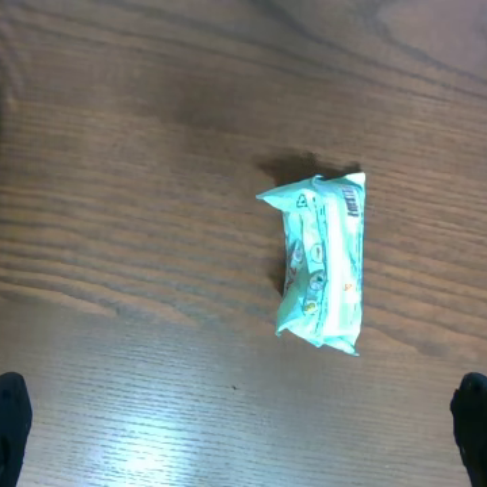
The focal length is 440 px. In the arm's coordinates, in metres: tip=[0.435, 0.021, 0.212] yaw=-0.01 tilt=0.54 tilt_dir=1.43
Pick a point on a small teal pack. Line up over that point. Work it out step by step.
Small teal pack: at (319, 203)
Spot straight below the gripper: (211, 316)
Error right in the image: about 0.067 m
Error up in the image: about 0.076 m
Image right, in the arm's axes = (cos(yaw), sin(yaw)) = (cos(-0.01), sin(-0.01)) = (1.000, -0.010)
Image up, in the arm's axes = (-sin(yaw), cos(yaw)) = (0.010, 1.000)
Move = error right * image right + error up * image up = 0.067 * (1.000, -0.010) + 0.076 * (0.010, 1.000) = (0.068, 0.075) m
Goal = tip + move = (0.435, 0.021) + (0.068, 0.075) = (0.503, 0.096) m
Length of the move = sqrt(0.068^2 + 0.075^2) = 0.101 m
Lined up before moving (within 0.02 m)? 0.101 >= 0.02, so no
